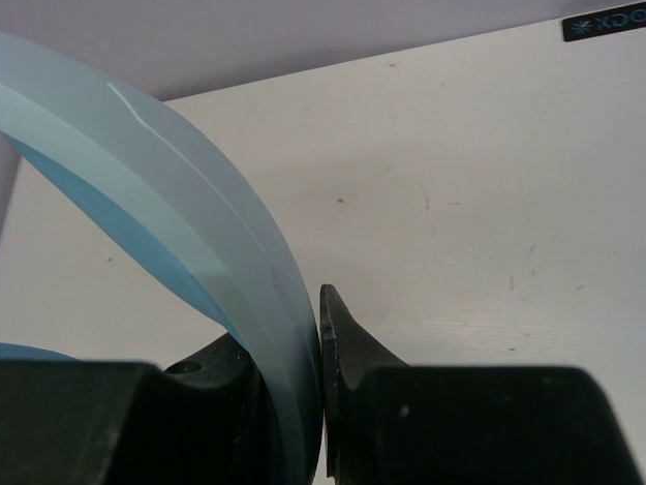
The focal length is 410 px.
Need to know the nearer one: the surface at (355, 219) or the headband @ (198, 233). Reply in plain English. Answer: Comparing the surface at (355, 219) and the headband @ (198, 233), the smaller distance from the camera belongs to the headband @ (198, 233).
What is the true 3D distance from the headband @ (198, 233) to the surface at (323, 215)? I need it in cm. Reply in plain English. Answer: Straight-line distance, the headband @ (198, 233) to the surface at (323, 215): 48.1 centimeters.
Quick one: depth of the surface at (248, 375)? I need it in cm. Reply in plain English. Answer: Looking through the camera, the surface at (248, 375) is about 7.7 centimeters away.
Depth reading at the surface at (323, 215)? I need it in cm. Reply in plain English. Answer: The z-distance from the camera to the surface at (323, 215) is 55.0 centimeters.
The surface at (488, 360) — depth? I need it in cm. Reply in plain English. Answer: The surface at (488, 360) is at a depth of 42.3 centimeters.
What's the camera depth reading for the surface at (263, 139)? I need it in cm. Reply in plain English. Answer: From where the picture was taken, the surface at (263, 139) is about 62.8 centimeters away.
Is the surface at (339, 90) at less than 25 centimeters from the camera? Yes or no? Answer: No
